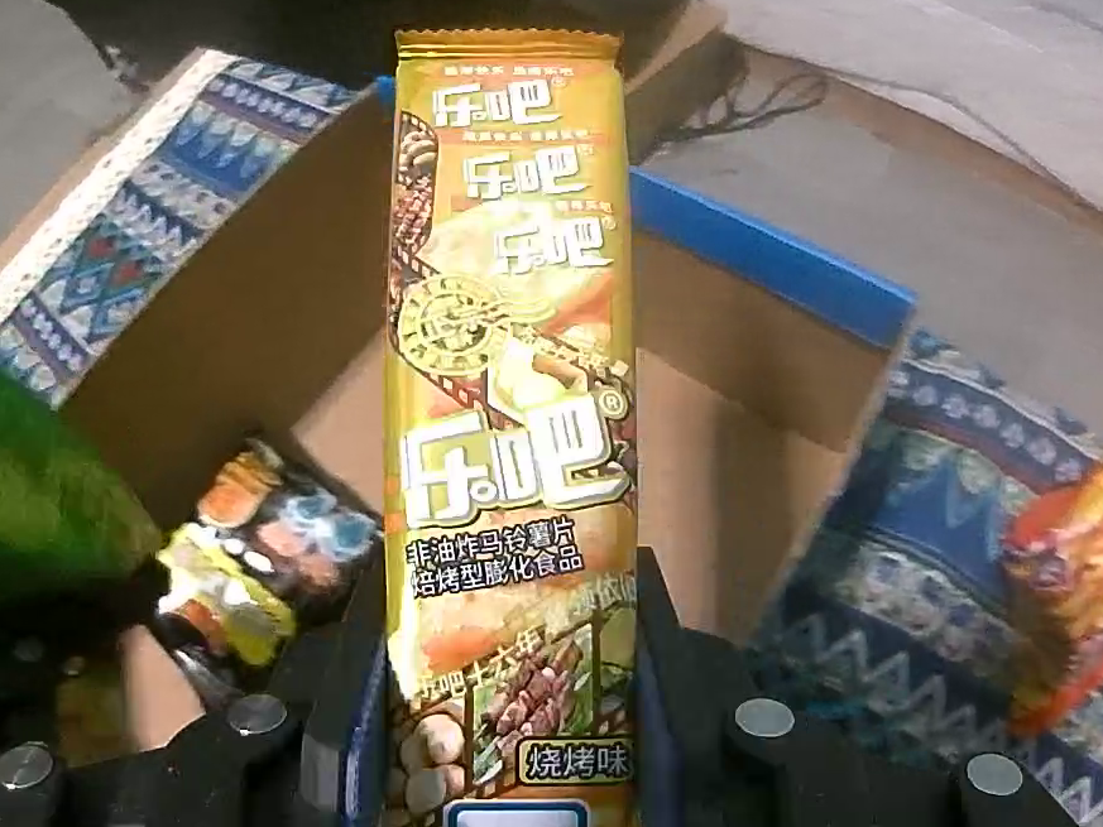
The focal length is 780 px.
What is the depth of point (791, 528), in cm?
28.0
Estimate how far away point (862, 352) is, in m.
0.22
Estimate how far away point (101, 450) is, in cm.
26.6
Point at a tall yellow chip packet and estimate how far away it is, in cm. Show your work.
Location: (512, 365)
Edge pixels: (385, 613), (636, 613)
Apparent size = 636 - 385 = 251 px
Actual size: about 3.2 cm
Depth = focal length * actual size / apparent size = 780 * 3.2 / 251 = 9.9 cm
